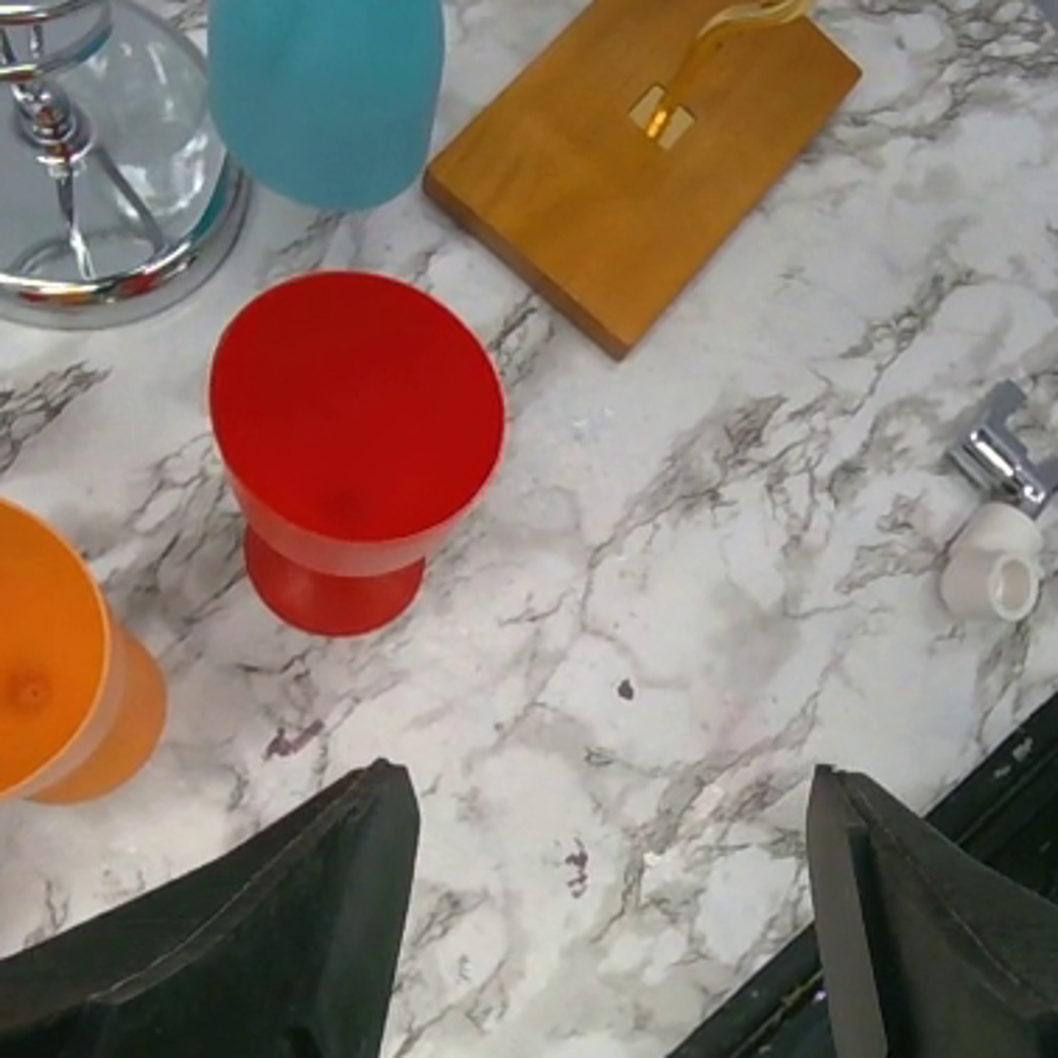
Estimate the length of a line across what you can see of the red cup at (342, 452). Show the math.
Physical size ≈ 8.0 cm
Edges: (231, 479), (501, 414)
Apparent size = √((501 − 231)² + (479 − 414)²) = 278 px
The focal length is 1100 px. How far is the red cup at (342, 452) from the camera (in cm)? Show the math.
Depth = focal length × physical size ÷ apparent size = 1100 × 8.0 ÷ 278 = 31.7 cm
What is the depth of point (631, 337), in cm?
50.7
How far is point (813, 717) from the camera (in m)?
0.53
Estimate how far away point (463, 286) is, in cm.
50.5
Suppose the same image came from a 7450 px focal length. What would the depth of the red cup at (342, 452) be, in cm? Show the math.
Depth = focal length × physical size ÷ apparent size = 7450 × 8.0 ÷ 278 = 214.4 cm
